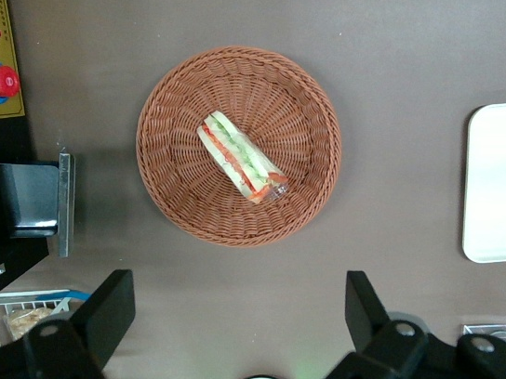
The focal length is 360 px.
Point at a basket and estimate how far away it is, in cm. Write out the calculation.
Pixel: (175, 194)
Edges: (136, 146), (340, 146)
Size in pixels = 340 - 136 = 204 px
Physical size ~ 29.3 cm
Distance from the camera = focal length * physical size / size in pixels = 360 * 29.3 / 204 = 51.7 cm
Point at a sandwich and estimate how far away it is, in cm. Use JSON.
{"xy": [241, 159], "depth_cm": 47.6}
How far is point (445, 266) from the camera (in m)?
0.615
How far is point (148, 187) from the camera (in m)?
0.533
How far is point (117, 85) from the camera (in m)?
0.548
